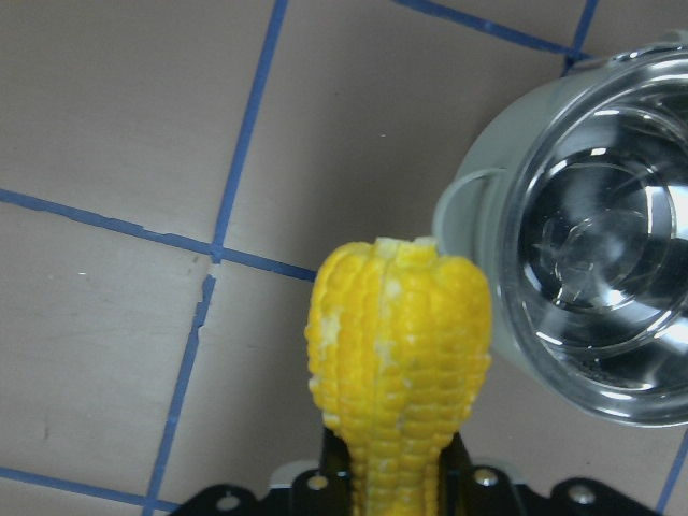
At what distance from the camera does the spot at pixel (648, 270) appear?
41.0 cm.
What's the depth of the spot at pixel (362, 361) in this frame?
12.4 cm.
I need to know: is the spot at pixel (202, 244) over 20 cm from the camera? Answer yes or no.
Yes.
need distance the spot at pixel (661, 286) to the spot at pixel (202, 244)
38.3 cm.
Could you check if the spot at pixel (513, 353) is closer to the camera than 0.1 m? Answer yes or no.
No.
